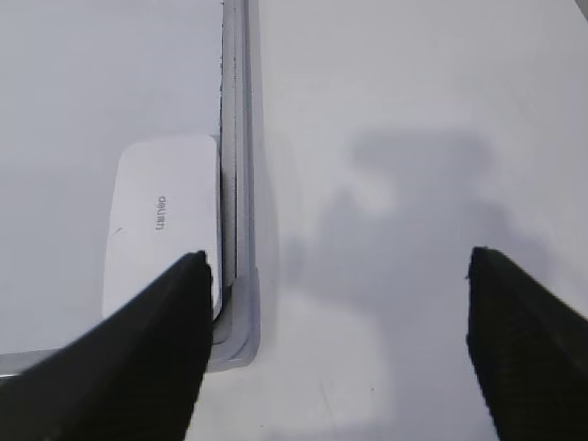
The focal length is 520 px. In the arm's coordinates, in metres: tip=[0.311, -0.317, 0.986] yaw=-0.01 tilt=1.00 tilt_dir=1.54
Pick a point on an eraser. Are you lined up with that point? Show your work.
Eraser: at (161, 220)
Where the gripper would land if lowered vertically: (325, 417)
Error right in the image ~ -0.096 m
Error up in the image ~ 0.101 m
Image right, in the arm's axes = (cos(yaw), sin(yaw)) = (cos(-0.01), sin(-0.01)) = (1.000, -0.010)
Image up, in the arm's axes = (-sin(yaw), cos(yaw)) = (0.010, 1.000)
Move = error right * image right + error up * image up = -0.096 * (1.000, -0.010) + 0.101 * (0.010, 1.000) = (-0.095, 0.102) m
Target = tip + move = (0.311, -0.317) + (-0.095, 0.102) = (0.216, -0.215) m
Length of the move = sqrt((-0.095)**2 + 0.102**2) = 0.139 m
Lined up (within 0.02 m)? 0.139 >= 0.02, so no
